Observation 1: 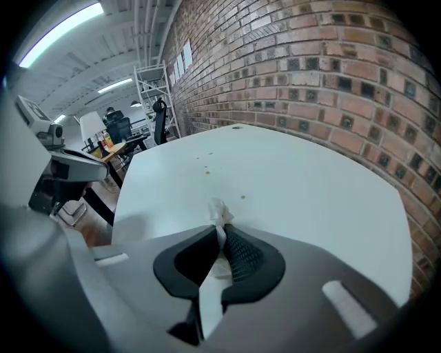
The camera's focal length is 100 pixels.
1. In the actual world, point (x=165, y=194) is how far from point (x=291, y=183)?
About 229 mm apart.
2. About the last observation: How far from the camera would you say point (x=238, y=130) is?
It's 465 mm away.
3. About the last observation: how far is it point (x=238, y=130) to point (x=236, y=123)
Around 222 mm, point to point.
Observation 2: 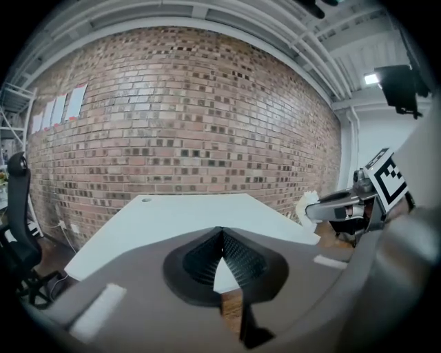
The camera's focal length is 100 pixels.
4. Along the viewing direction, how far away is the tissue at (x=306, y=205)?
I'd estimate 164 mm.
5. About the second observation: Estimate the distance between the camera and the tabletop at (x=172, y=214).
430 mm, roughly.
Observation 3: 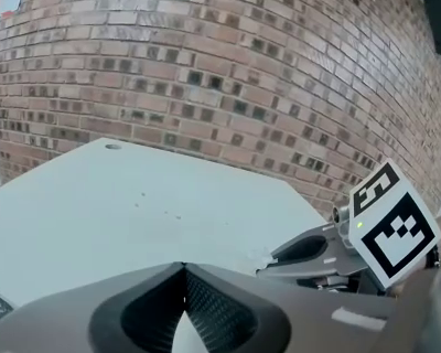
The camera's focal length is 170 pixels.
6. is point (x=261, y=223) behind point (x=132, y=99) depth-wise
no
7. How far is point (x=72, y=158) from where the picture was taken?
It's 323 mm away.
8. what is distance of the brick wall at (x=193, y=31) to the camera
Maybe 475 mm.
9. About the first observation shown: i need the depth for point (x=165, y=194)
I'd say 173 mm.
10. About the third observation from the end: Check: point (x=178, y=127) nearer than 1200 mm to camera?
no
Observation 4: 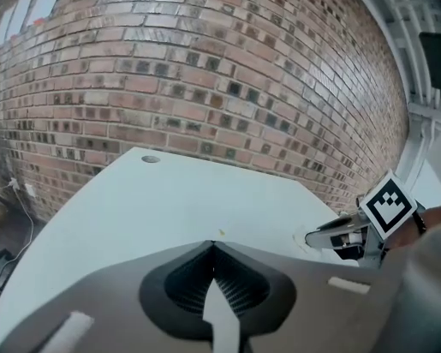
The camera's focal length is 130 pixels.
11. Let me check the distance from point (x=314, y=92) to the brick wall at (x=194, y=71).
roughly 538 mm
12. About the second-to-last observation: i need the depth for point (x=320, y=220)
The camera is 472 mm from point (x=320, y=220).
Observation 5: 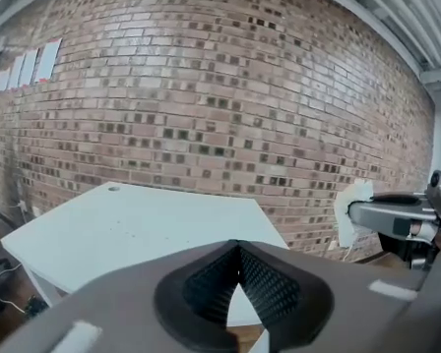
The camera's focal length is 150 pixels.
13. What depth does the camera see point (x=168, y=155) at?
Roughly 727 mm from the viewpoint.
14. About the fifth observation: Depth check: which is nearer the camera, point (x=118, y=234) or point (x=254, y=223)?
Point (x=118, y=234) is nearer the lens.
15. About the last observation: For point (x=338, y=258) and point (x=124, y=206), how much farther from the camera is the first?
477 mm behind.
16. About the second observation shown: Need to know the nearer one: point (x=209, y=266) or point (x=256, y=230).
Looks like point (x=209, y=266).
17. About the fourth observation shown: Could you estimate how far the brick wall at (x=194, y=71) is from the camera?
359 mm or so.
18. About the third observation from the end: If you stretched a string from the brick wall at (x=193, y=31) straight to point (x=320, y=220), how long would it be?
Around 736 mm.
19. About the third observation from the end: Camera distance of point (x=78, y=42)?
It's 385 mm away.
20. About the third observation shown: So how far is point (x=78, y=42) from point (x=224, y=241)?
The distance is about 828 mm.
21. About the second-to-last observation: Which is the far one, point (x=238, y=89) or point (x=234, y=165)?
Point (x=234, y=165) sits farther back.
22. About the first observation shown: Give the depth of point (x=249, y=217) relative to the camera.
Point (x=249, y=217) sits about 127 mm away.
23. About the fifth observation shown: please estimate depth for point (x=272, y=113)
Its depth is about 708 mm.
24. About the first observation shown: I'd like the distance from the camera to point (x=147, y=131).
Estimated at 2737 mm.
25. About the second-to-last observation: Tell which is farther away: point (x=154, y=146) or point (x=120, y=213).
Point (x=154, y=146), by depth.
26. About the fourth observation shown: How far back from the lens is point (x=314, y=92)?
It's 472 mm away.
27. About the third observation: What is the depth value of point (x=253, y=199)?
It's roughly 458 mm from the lens.
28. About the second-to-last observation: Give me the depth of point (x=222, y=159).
Somewhere near 533 mm.
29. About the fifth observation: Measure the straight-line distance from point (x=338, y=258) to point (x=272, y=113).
It comes to 1345 mm.
